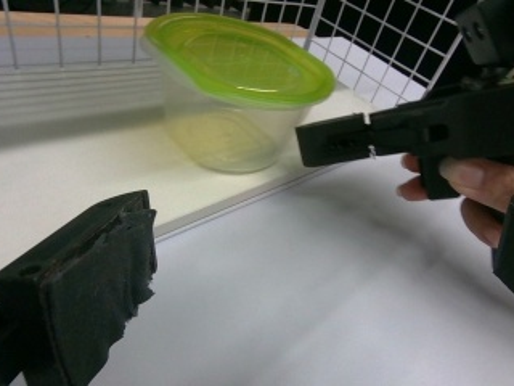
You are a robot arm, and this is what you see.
Measured from the camera, the container is 169 mm away.
From the image, the width of the container is estimated at 96 mm.
